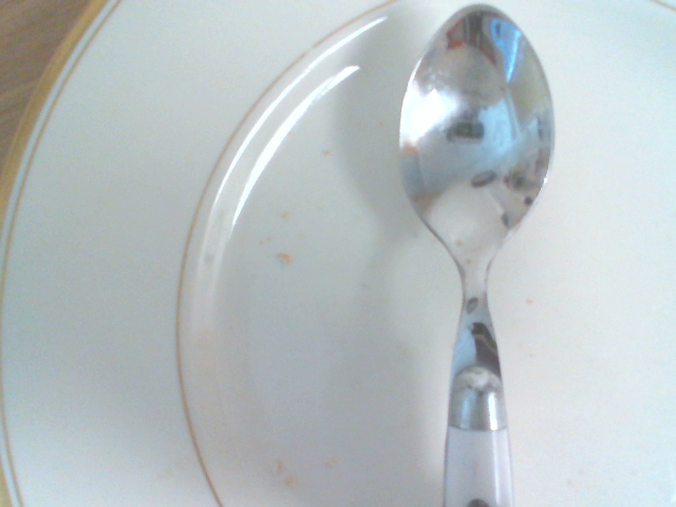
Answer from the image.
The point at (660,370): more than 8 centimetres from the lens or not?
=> yes
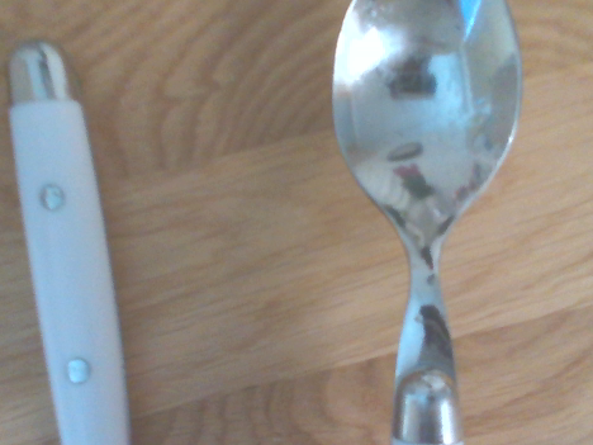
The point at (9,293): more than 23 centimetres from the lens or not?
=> no
